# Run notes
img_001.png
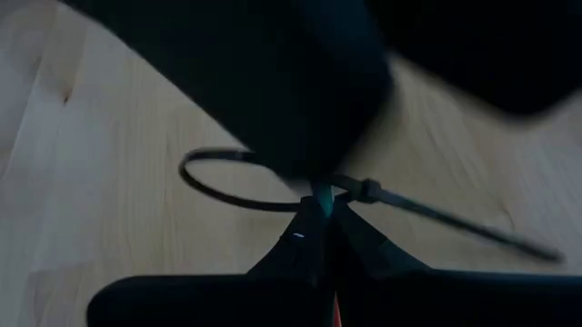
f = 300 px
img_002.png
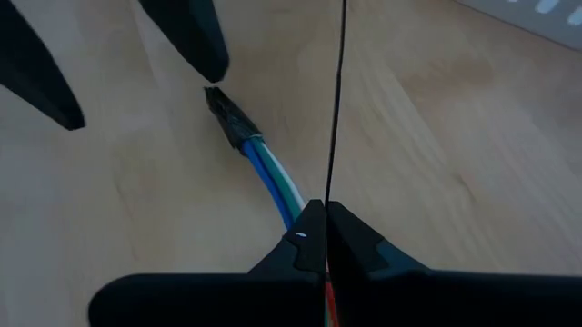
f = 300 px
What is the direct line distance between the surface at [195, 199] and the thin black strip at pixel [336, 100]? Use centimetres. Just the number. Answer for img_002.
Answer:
9.5
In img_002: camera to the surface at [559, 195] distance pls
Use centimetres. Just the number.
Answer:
13.2
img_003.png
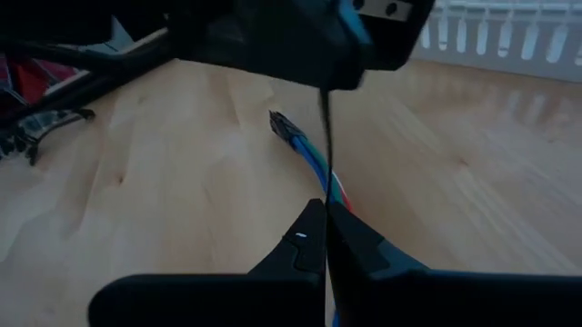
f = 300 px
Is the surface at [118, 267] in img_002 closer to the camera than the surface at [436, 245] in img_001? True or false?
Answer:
false
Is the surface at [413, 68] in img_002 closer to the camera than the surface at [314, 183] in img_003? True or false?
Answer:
true
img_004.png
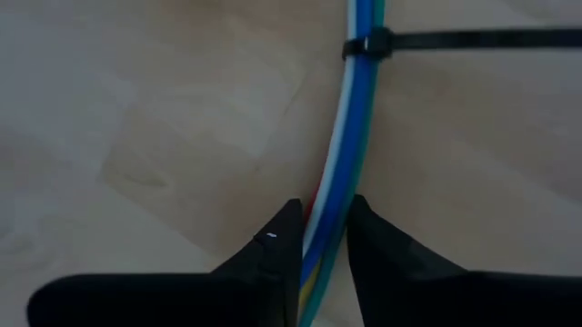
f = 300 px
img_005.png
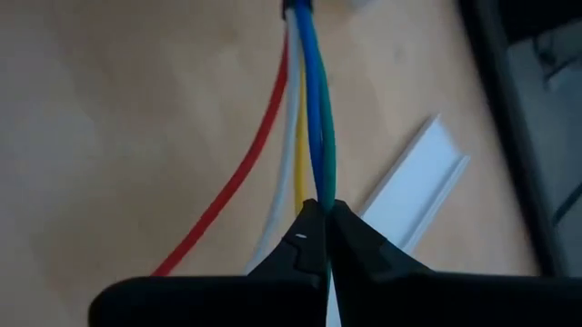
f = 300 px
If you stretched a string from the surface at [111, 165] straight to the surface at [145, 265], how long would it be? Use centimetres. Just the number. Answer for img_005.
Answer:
5.2
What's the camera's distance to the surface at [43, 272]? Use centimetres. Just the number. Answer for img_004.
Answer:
11.4
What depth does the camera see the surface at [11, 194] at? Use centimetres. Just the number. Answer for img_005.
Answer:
12.4
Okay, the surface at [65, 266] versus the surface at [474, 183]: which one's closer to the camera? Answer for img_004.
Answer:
surface at [474, 183]
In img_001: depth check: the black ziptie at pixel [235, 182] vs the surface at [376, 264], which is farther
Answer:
black ziptie at pixel [235, 182]
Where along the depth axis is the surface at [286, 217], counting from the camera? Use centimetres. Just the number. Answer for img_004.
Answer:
8.9
